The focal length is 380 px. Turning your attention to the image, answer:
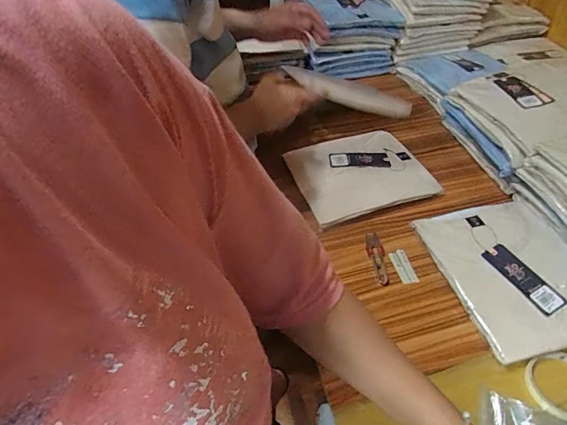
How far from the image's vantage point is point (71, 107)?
163mm

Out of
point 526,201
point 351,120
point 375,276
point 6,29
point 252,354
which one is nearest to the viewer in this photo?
point 6,29

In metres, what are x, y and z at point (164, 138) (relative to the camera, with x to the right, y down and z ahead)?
(-0.059, -0.037, 0.192)

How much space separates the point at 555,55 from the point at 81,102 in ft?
3.99

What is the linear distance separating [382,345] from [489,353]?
0.24 m

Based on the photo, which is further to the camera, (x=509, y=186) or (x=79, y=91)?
(x=509, y=186)

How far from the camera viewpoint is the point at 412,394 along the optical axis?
1.083 ft

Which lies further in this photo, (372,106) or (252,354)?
(372,106)

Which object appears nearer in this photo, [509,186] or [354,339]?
[354,339]

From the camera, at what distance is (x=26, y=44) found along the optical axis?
0.16 metres

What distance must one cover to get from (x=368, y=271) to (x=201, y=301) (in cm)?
41.8

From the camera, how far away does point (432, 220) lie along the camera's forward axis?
0.64 metres

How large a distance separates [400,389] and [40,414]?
27.5 cm

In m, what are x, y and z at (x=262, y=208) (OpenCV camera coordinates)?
(-0.016, -0.003, 0.296)

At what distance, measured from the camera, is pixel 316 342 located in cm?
36.0

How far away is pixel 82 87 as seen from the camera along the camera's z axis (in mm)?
167

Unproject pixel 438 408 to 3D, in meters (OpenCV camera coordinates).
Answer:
(0.136, 0.172, 0.324)

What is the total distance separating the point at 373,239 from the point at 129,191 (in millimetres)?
521

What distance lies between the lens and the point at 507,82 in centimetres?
74.7

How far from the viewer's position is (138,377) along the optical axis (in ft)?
0.62

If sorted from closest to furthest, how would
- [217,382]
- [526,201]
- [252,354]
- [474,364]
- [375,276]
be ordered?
[217,382]
[252,354]
[474,364]
[375,276]
[526,201]

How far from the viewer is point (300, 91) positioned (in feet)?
2.50

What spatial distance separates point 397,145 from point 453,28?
1.517ft
